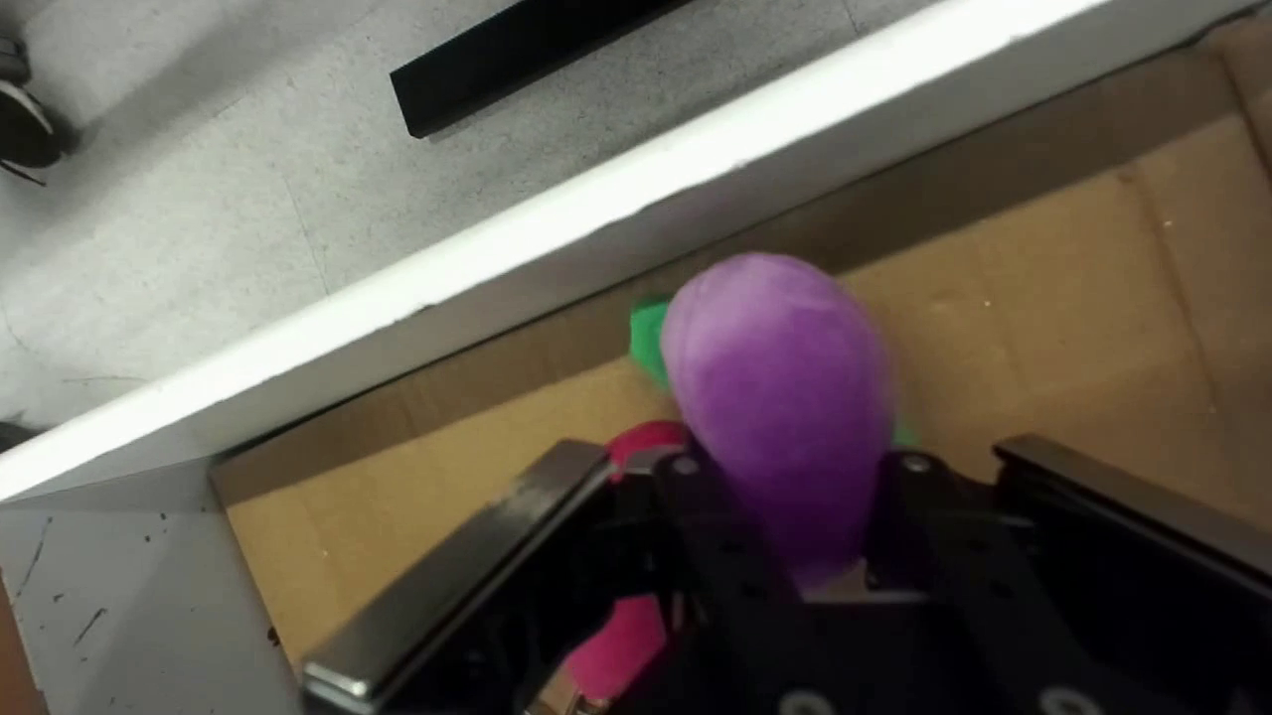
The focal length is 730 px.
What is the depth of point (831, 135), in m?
0.140
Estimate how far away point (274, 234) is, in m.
0.841
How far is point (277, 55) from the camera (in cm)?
81.0
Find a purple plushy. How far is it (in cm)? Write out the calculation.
Position in the image: (770, 341)
Edge pixels: (716, 460), (880, 345)
Size in pixels = sqrt((880 - 716)^2 + (460 - 345)^2) = 200 px
True size ≈ 4.0 cm
Distance = focal length * true size / size in pixels = 730 * 4.0 / 200 = 14.6 cm
